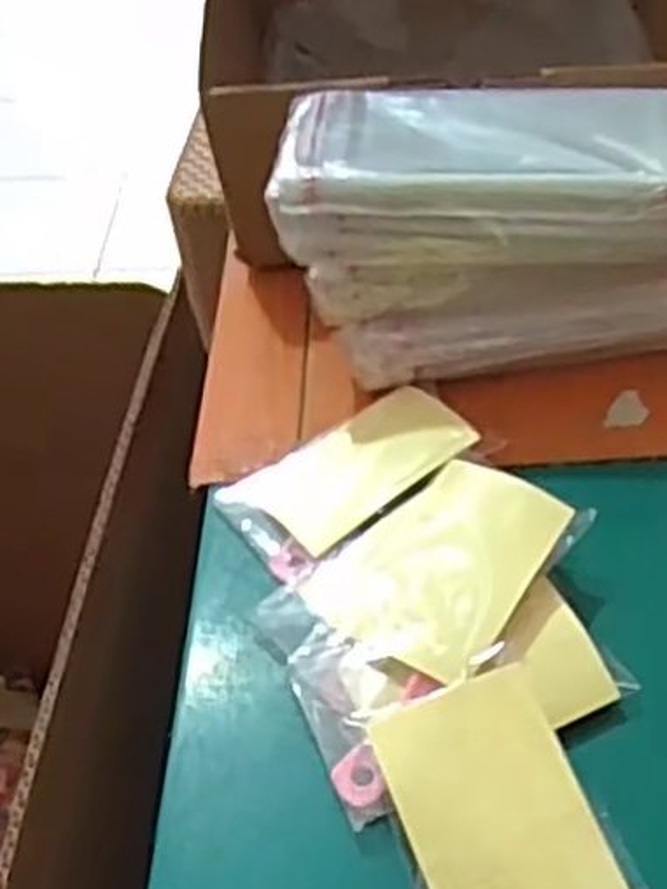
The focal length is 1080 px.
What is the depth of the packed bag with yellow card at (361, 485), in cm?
48.6
